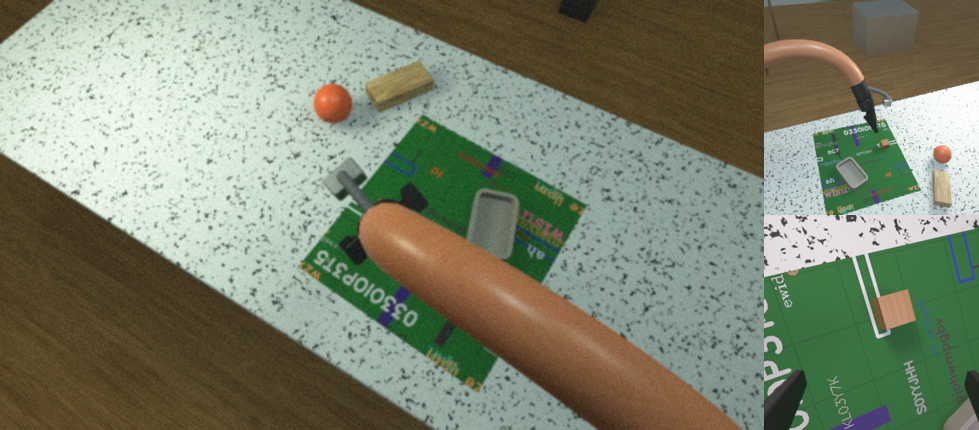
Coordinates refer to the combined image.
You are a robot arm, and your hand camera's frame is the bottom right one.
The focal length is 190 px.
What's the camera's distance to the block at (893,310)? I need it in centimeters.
15.4 cm
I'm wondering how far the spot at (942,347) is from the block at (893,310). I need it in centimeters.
8.1 cm
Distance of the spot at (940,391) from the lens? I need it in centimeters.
19.7 cm
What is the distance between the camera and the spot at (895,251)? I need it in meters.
0.181 m
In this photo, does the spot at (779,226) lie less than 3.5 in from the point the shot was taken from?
no
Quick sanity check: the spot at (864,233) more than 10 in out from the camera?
no
